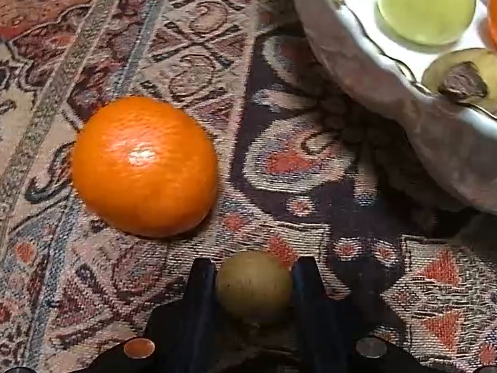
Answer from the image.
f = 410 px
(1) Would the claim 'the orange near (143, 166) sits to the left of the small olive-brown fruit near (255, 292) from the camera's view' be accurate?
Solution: yes
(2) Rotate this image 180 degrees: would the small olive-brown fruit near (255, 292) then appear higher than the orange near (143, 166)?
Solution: yes
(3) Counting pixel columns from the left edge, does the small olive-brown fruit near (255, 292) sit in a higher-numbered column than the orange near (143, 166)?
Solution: yes
